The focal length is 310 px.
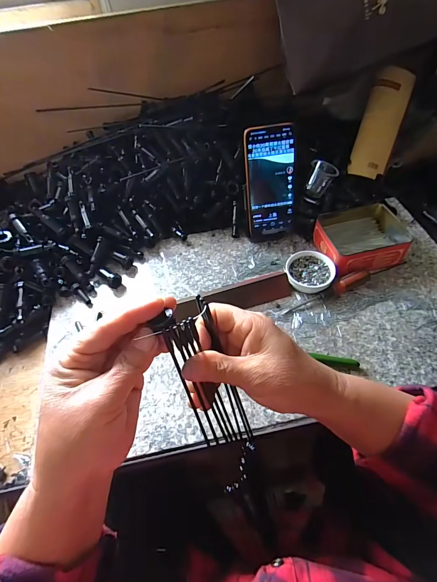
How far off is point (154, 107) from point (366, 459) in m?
0.668

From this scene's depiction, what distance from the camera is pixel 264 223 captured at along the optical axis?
0.534 meters

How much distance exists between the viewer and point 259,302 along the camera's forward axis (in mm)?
479

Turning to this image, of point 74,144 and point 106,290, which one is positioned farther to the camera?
point 74,144

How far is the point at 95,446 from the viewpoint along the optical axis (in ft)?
0.630

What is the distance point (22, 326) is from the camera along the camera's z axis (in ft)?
1.568

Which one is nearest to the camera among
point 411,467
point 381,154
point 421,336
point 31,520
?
point 31,520

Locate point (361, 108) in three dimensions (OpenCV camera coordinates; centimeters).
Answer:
(29.2, -37.4, 64.4)

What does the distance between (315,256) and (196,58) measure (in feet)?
1.465

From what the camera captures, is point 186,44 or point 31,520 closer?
point 31,520

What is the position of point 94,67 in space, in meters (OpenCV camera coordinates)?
(-0.232, -0.418, 0.587)

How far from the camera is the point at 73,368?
0.666 ft

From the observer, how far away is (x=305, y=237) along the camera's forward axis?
0.558 meters

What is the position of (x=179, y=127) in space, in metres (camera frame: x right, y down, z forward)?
(-0.072, -0.299, 0.574)

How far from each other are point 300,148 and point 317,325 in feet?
1.339

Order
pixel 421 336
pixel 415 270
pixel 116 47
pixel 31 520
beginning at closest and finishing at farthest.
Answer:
pixel 31 520 < pixel 421 336 < pixel 415 270 < pixel 116 47

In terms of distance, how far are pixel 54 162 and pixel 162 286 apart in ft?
1.171

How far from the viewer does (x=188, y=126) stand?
1.855 ft

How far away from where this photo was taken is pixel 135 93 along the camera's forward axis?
0.622 meters

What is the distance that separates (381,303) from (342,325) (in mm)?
74

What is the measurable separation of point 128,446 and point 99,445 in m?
0.038

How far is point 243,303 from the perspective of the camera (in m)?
0.478

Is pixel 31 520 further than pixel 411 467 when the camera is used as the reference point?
No
